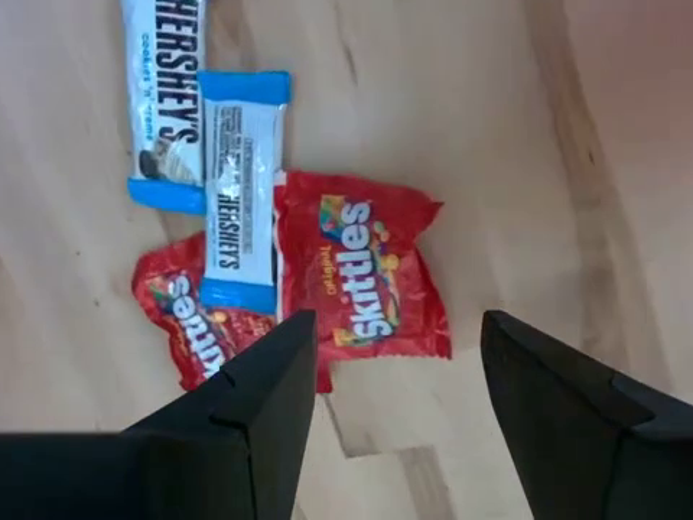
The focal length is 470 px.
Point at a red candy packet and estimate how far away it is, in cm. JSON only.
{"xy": [351, 223], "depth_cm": 17.3}
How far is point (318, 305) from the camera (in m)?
0.19
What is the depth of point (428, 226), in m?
0.19
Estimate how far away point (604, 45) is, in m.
0.16
